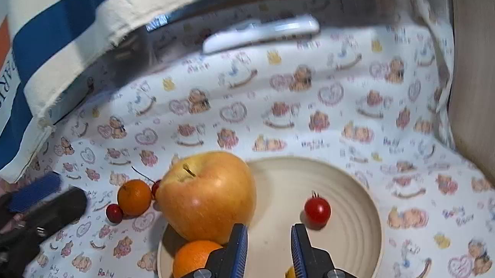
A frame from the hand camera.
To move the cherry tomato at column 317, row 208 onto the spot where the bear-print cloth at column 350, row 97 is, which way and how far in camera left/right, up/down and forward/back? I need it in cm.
right 6.9 / up 13.1 / forward 9.6
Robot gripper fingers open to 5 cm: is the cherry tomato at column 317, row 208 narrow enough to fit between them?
Yes
